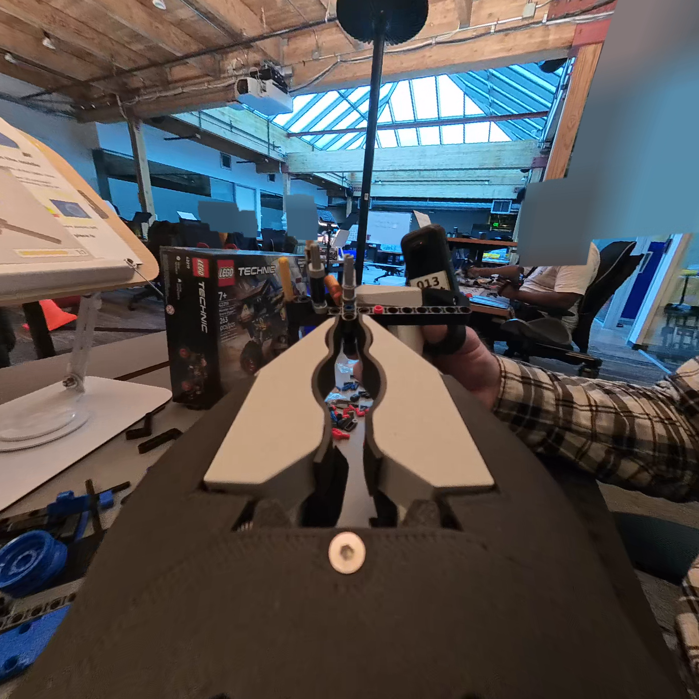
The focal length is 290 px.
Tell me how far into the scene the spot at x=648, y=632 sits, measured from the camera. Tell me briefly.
The distance from the camera to the spot at x=648, y=632 is 172 mm.
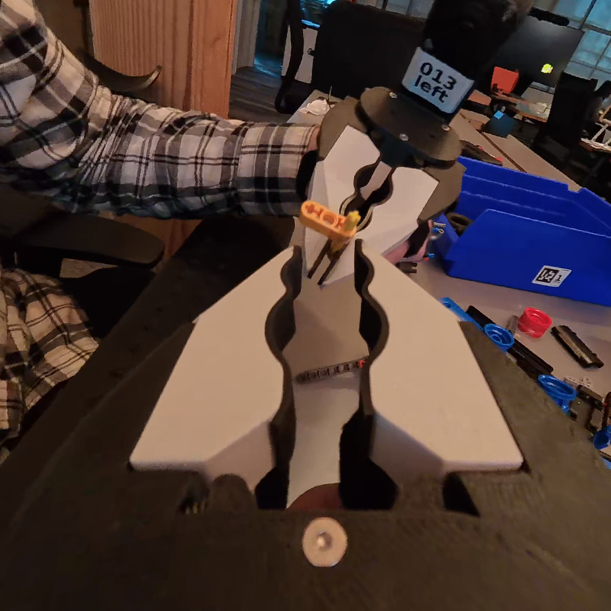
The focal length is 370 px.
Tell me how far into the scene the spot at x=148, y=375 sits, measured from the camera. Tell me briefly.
The distance from the camera to the spot at x=148, y=375 is 82 mm.
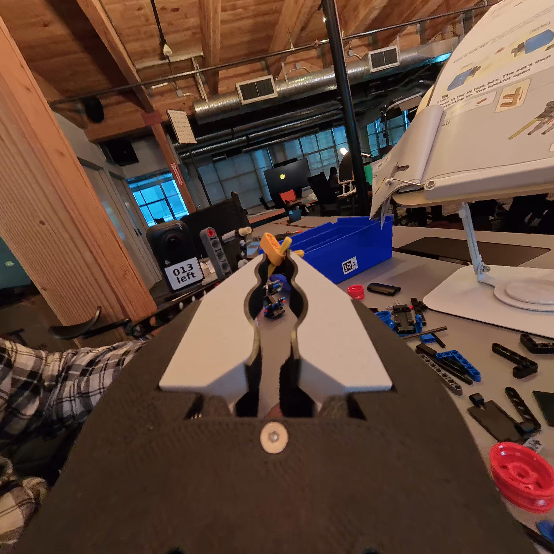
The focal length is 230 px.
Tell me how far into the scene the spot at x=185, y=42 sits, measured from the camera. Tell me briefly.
The distance from the camera to the spot at x=185, y=42 is 3468 mm.
